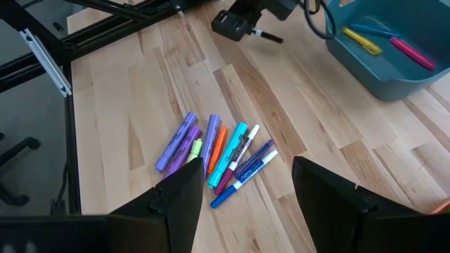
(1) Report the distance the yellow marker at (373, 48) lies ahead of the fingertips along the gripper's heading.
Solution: approximately 34.4 centimetres
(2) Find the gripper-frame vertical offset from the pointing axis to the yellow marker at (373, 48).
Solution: 4.5 centimetres up
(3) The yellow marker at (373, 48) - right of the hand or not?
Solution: yes
